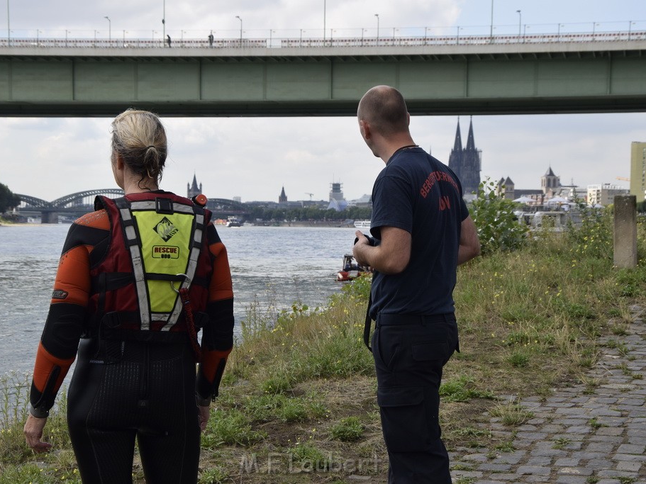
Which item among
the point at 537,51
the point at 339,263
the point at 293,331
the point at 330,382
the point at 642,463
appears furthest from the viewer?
the point at 339,263

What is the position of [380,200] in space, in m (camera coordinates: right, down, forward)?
(0.24, -0.17, 3.35)

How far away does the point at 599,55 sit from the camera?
25951 mm

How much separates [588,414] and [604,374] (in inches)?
55.0

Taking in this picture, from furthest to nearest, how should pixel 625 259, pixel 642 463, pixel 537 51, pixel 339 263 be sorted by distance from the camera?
pixel 339 263, pixel 537 51, pixel 625 259, pixel 642 463

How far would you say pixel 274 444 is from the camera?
554 cm

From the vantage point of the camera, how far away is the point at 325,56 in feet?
88.0

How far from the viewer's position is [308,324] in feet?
32.5

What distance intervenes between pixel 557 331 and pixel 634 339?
1.00 m

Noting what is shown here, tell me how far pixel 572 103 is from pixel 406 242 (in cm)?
2726

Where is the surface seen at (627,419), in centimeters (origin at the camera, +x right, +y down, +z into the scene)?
(223, 130, 582)

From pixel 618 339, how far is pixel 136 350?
706 cm

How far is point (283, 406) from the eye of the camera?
639cm

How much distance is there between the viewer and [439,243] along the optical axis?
3435 mm

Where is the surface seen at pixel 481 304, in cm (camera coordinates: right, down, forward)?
(207, 81, 1032)

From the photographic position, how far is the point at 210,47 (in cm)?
2730

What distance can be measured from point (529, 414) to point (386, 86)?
345cm

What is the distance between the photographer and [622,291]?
11024 mm

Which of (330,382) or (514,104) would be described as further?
(514,104)

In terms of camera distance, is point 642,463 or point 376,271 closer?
point 376,271

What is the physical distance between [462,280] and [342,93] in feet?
52.8

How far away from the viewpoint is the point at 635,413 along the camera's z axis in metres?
5.98

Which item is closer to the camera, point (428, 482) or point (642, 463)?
point (428, 482)
